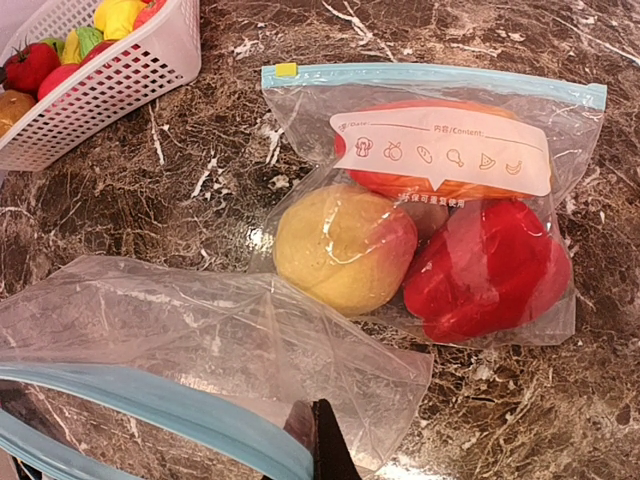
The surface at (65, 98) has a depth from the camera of 233 millimetres.
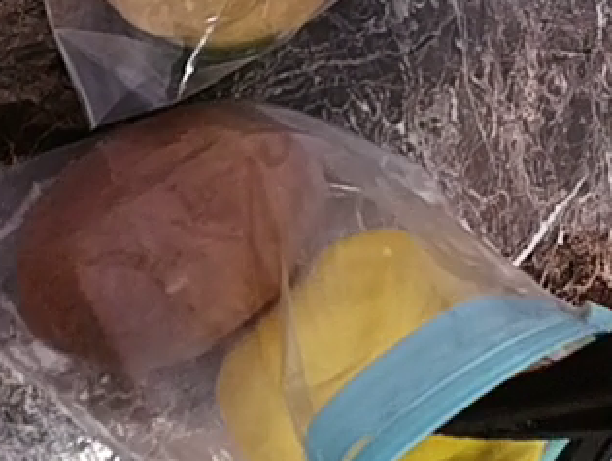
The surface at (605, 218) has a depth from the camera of 378 millimetres.
